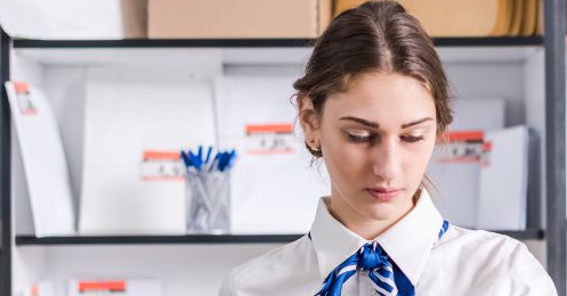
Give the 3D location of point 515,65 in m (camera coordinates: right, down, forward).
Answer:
(0.57, -0.20, 2.76)

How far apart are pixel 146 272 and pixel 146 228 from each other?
16 cm

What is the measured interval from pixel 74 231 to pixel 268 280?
1.19 metres

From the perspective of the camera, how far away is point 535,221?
8.21ft

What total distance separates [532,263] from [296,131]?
119cm

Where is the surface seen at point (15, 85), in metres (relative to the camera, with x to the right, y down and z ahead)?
(-0.58, -0.13, 2.58)

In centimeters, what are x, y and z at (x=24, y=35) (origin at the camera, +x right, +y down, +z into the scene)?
(-56, -24, 257)

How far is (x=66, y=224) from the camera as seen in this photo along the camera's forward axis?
271 cm

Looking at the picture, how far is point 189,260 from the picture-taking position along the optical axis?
112 inches

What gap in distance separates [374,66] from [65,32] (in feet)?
3.95

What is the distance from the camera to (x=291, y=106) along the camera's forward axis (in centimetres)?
277

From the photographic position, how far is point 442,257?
5.30 feet

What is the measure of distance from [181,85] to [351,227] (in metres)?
1.25

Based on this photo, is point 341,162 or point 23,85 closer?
point 341,162

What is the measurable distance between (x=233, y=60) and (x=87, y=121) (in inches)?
14.7

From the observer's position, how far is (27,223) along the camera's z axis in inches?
108

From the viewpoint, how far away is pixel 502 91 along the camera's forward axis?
2.75 m

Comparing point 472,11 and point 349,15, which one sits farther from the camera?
point 472,11

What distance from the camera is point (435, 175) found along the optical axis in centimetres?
267

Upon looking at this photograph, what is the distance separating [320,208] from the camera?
1.67 metres
